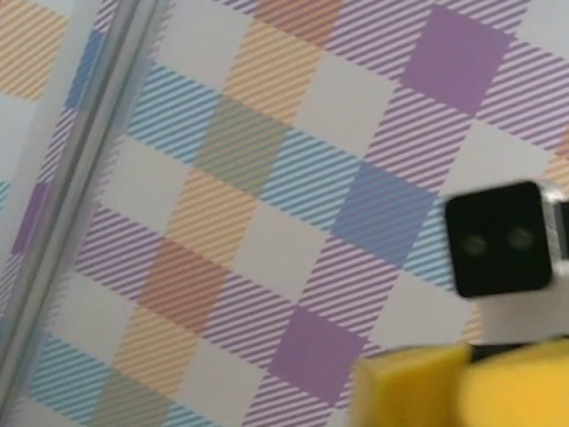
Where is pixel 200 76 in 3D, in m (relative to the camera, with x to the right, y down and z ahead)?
(-0.090, -0.150, 0.714)

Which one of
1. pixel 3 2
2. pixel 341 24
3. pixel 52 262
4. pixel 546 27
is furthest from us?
pixel 52 262

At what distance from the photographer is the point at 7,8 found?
572 mm

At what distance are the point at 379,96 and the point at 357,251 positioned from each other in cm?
16.6

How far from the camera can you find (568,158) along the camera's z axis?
60.8 cm

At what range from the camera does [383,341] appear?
2.190ft

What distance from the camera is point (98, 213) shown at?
2.480 feet

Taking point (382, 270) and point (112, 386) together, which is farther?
point (112, 386)

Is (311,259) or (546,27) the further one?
(311,259)

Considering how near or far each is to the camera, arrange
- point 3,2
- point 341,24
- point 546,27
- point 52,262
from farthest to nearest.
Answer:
point 52,262
point 341,24
point 546,27
point 3,2

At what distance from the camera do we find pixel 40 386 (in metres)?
0.787

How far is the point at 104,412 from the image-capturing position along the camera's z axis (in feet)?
2.509

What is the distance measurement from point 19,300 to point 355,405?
67.5 cm

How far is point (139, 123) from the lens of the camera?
73.7cm

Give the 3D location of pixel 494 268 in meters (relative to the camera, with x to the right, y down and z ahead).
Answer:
(0.079, 0.021, 0.225)

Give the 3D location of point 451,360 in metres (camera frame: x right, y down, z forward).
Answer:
(0.052, 0.046, 0.186)

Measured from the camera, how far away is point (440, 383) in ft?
0.585

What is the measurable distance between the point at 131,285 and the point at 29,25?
0.299 meters

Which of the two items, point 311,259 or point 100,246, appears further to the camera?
point 100,246

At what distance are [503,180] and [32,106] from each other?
18.93 inches

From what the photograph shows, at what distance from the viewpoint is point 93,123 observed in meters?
0.722

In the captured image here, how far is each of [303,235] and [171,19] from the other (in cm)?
28.1

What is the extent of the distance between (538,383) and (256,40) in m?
0.608
